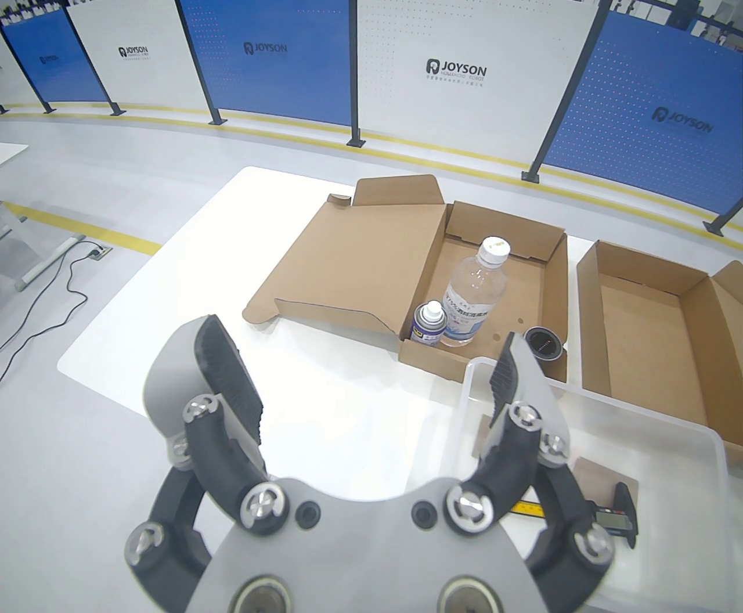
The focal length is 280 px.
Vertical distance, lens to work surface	0.390m
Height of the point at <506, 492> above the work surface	0.312m
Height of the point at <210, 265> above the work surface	0.000m
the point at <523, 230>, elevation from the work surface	0.058m
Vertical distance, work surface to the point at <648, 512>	0.000m
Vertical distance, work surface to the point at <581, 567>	0.310m
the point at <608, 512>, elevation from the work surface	0.016m
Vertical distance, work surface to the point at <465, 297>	0.124m
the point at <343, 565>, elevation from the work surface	0.320m
